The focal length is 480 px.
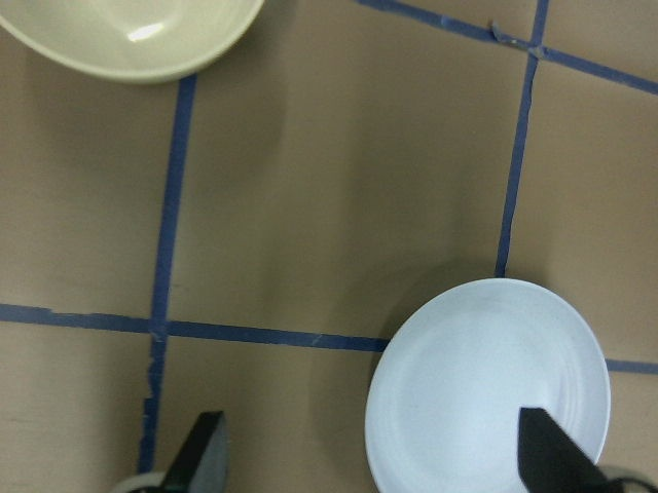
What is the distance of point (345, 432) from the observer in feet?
1.215

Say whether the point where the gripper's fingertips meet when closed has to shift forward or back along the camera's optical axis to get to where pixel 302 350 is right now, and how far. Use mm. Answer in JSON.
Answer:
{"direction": "forward", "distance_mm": 199}

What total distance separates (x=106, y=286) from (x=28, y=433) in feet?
0.377

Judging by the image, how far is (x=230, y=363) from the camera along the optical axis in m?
0.350

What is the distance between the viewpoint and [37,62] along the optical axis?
0.313 metres

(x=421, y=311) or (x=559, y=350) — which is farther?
(x=559, y=350)

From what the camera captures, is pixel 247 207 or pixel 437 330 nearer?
pixel 247 207

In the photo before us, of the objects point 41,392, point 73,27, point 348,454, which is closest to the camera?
point 73,27

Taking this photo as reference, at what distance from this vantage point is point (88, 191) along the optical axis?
0.324m

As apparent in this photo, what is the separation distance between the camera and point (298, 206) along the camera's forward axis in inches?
13.88

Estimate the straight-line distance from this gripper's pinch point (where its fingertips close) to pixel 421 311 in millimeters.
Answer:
201

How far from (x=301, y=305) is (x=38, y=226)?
7.40 inches

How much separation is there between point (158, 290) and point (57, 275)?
0.067 meters

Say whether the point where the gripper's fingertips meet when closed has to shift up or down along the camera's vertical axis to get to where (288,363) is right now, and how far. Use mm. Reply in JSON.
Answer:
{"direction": "down", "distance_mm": 30}

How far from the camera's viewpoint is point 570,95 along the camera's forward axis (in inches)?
15.39

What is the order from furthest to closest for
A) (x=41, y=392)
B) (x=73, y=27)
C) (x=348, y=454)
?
(x=348, y=454)
(x=41, y=392)
(x=73, y=27)

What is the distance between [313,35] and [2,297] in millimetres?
281

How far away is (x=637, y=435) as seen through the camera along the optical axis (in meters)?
0.423

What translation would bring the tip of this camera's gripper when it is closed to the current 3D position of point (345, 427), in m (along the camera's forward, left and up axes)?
(0.210, 0.002, -0.083)

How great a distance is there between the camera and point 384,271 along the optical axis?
368mm

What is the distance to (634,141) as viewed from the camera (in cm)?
40.5

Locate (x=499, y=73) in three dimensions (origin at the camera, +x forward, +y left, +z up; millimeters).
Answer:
(377, -131, 137)

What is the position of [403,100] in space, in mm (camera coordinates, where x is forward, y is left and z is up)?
(363, -53, 111)

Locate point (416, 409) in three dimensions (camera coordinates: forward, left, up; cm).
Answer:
(37.6, -6.6, -12.9)

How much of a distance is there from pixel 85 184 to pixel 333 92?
18.5 centimetres

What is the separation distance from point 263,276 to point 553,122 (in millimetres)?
266

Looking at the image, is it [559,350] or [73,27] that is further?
[559,350]
